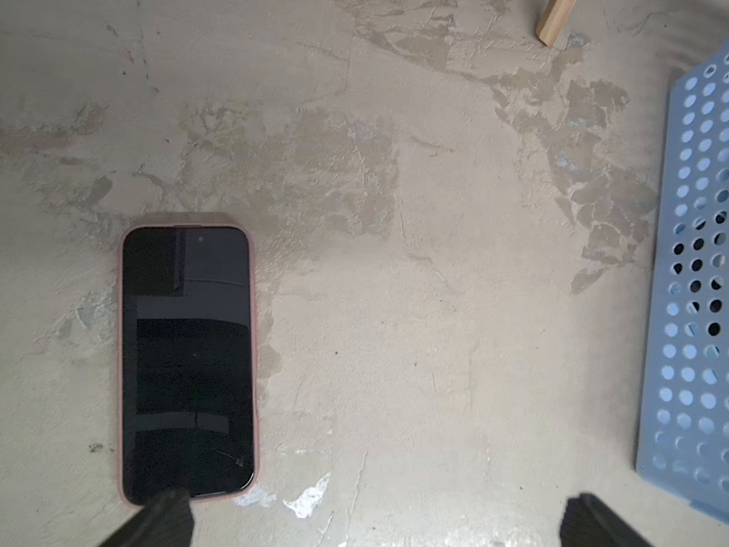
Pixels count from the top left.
Do you know how far the fingertips are from the pink-edged phone at x=189, y=362?
A) 0.170 m
B) 0.355 m
A) 0.170 m
